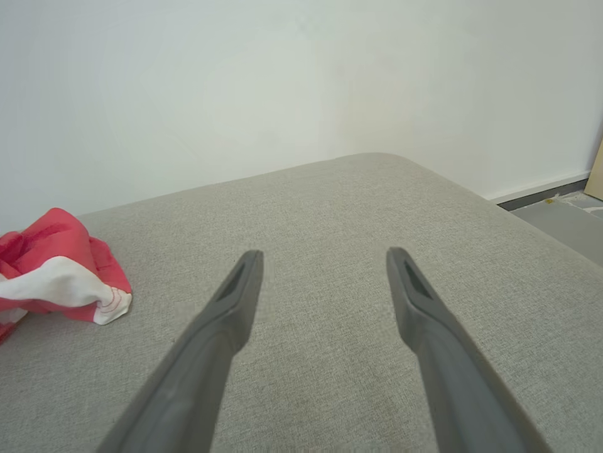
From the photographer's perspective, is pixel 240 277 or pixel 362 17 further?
pixel 362 17

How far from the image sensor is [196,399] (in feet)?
0.206

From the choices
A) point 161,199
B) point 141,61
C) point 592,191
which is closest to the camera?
point 161,199

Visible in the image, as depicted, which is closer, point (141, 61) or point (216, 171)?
point (141, 61)

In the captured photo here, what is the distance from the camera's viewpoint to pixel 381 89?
2.233 ft

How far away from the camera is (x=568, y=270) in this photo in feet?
0.782

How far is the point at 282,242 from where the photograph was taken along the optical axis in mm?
314

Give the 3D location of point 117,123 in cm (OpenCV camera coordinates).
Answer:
(-33.7, -18.9, 61.5)

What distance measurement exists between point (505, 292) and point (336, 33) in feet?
1.935

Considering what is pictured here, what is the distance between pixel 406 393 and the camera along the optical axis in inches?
6.98

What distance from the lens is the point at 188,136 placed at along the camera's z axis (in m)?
0.650

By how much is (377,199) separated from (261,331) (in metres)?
0.222

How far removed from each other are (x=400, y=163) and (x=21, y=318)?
500 millimetres

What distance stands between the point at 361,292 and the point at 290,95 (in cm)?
52.3

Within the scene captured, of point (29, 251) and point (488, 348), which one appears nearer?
point (488, 348)

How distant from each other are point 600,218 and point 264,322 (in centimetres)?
104.2

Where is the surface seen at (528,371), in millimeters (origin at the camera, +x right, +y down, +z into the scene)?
(145, 93, 174)

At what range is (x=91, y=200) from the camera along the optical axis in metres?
0.662

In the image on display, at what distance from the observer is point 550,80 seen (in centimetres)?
74.2

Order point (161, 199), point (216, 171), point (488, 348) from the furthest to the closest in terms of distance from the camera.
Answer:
point (216, 171) > point (161, 199) > point (488, 348)

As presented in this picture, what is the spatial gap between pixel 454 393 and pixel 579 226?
3.362 feet

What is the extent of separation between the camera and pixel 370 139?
0.723 metres

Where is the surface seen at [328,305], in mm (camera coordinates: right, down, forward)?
(22, 62, 237)
